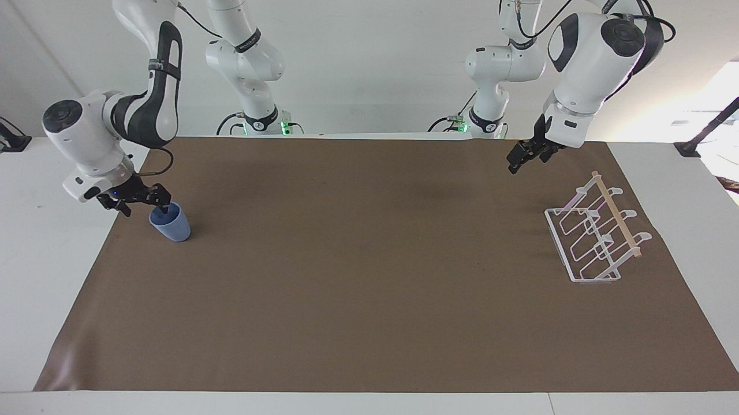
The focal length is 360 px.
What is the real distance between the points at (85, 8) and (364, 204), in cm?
143.5
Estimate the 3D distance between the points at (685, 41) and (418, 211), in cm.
165.3
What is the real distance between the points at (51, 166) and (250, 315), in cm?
86.9
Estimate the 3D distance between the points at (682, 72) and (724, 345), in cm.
154.8
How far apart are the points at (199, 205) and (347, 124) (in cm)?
111.4
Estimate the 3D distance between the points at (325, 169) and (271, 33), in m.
0.80
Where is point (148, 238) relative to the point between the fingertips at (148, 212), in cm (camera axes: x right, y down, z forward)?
-3.9, 7.5, 6.4
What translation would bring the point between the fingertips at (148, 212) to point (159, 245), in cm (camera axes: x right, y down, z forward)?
-0.5, 9.2, 5.7
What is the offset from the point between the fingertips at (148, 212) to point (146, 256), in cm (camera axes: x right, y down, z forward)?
-2.4, 12.0, 3.4
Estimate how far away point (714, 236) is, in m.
1.05
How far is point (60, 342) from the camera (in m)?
0.82
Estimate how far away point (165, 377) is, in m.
0.79
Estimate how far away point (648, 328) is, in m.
0.88
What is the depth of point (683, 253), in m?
1.01
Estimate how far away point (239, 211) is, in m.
1.06
